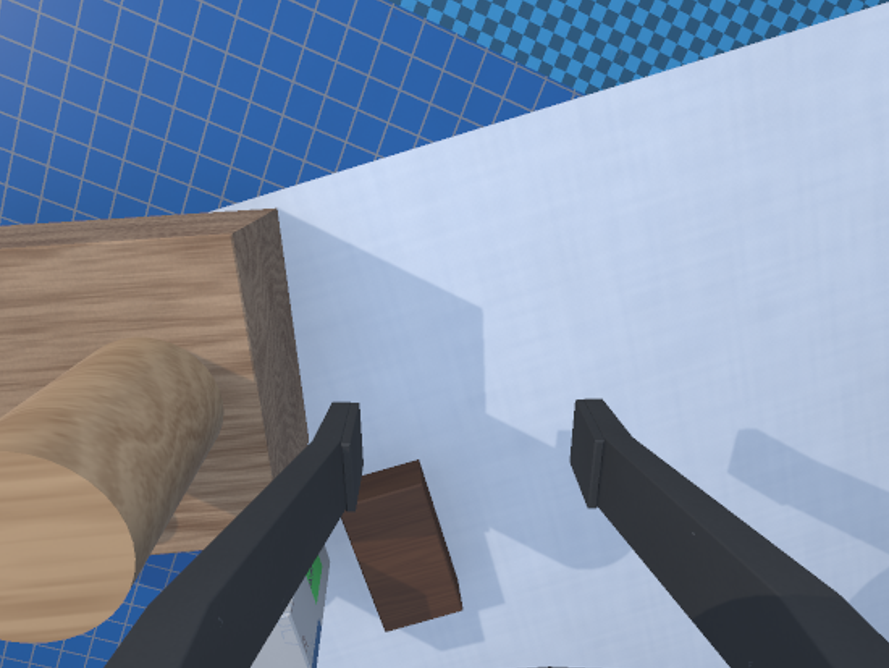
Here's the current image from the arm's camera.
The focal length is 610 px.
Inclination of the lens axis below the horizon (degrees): 72 deg
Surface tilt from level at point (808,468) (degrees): 0 deg
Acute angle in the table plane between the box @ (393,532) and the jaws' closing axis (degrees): 75 deg
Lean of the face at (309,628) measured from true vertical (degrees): 0 deg
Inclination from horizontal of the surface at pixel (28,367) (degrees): 0 deg
